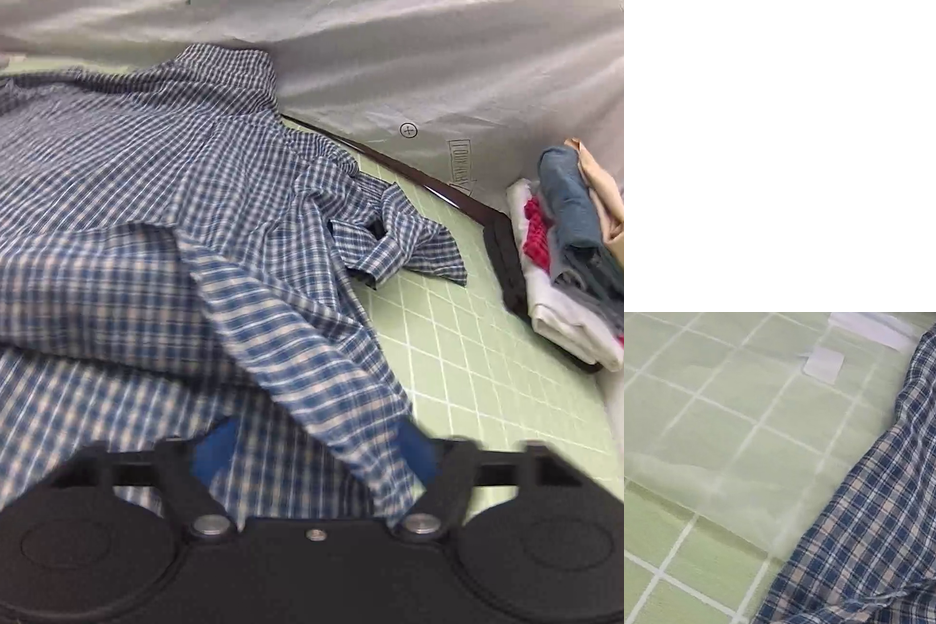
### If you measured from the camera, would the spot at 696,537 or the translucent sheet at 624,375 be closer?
the spot at 696,537

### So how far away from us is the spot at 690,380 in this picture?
roughly 0.232 m

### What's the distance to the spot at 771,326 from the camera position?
roughly 0.269 m

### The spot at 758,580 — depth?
roughly 0.176 m

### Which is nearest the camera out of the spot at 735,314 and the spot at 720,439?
the spot at 720,439

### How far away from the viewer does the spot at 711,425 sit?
roughly 0.217 m

